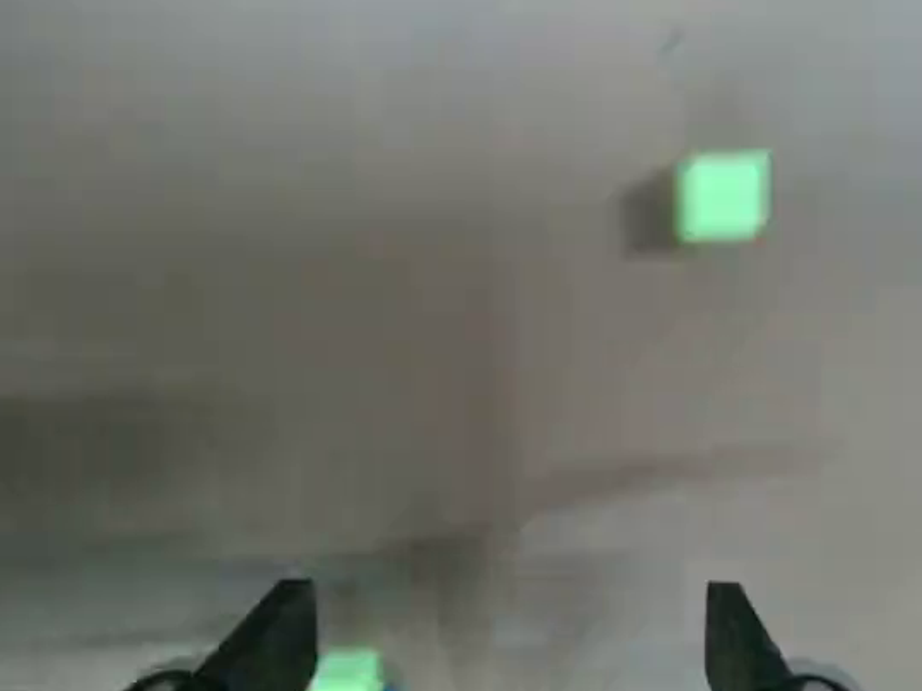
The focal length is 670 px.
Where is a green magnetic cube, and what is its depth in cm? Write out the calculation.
Position in the image: (724, 200)
Edge pixels: (676, 196), (768, 196)
Apparent size = 768 - 676 = 92 px
Actual size ≈ 2.6 cm
Distance from the camera = focal length * actual size / apparent size = 670 * 2.6 / 92 = 18.9 cm
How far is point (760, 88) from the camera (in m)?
0.195
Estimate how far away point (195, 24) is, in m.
0.184
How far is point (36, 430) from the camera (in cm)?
22.1
